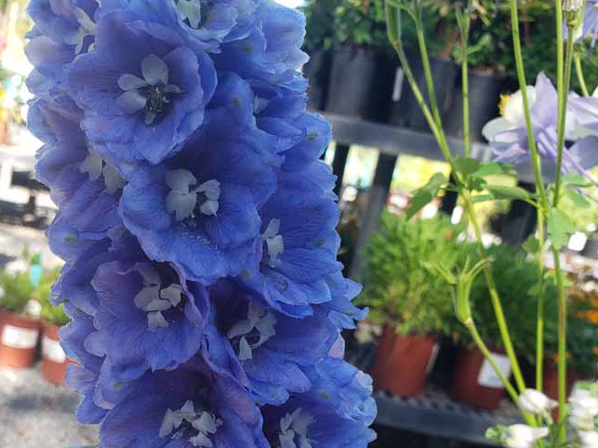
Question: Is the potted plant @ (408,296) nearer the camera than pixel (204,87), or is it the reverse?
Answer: Pixel (204,87).

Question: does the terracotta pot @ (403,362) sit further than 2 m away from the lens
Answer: Yes.

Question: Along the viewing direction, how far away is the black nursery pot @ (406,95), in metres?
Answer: Roughly 3.64 m.

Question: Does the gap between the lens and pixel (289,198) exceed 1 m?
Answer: Yes.

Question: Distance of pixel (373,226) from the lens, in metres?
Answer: Roughly 3.86 m.

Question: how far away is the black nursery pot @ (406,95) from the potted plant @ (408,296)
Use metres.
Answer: Roughly 0.54 m.

